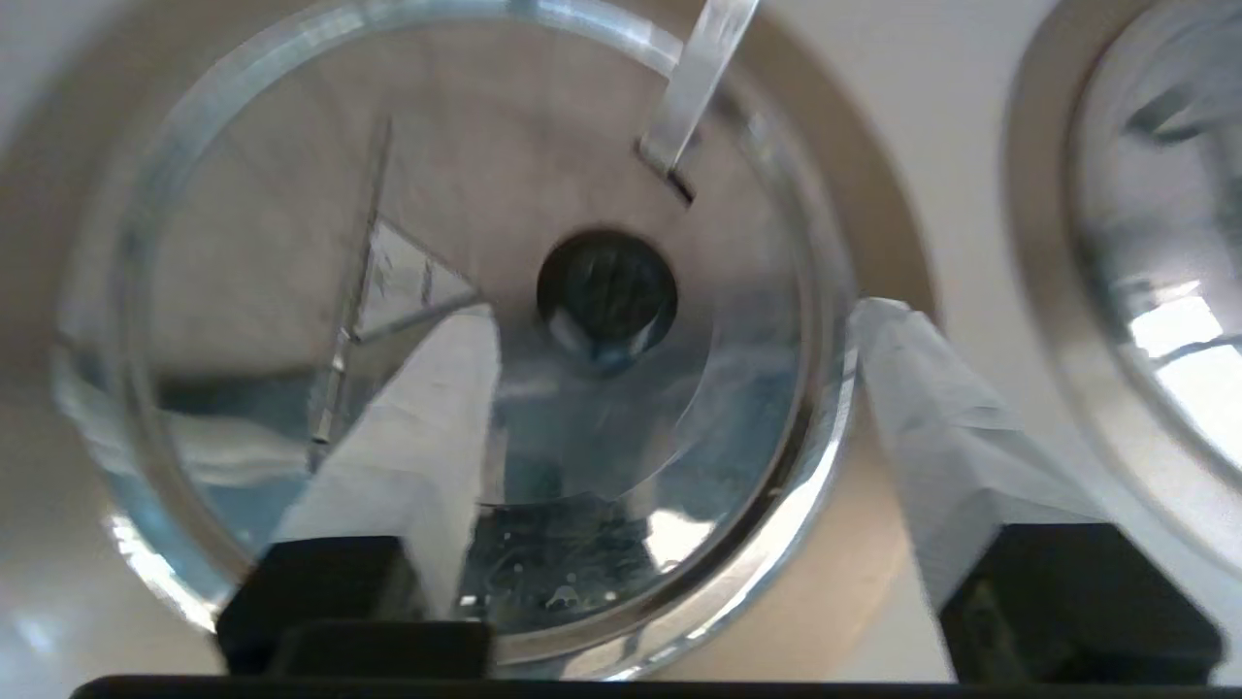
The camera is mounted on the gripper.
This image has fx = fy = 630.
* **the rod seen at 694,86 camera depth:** 21.8 centimetres
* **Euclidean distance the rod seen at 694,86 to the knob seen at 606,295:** 8.3 centimetres
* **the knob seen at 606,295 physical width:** 4.3 centimetres
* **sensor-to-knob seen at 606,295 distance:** 19.6 centimetres
